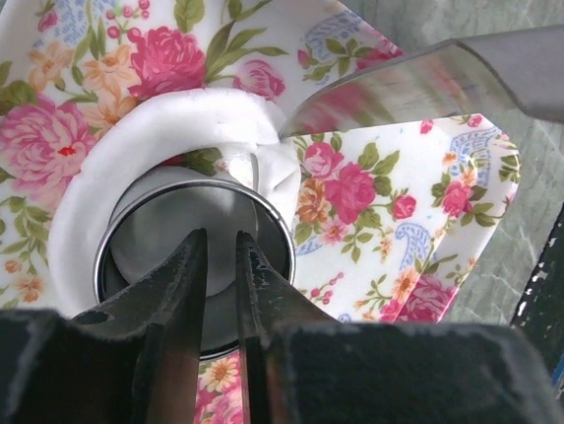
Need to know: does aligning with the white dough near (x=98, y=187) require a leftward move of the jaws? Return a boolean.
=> true
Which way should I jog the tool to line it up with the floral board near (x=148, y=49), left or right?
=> left
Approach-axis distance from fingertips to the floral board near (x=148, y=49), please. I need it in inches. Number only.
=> 1.7
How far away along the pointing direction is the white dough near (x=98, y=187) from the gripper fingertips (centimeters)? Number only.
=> 1.0
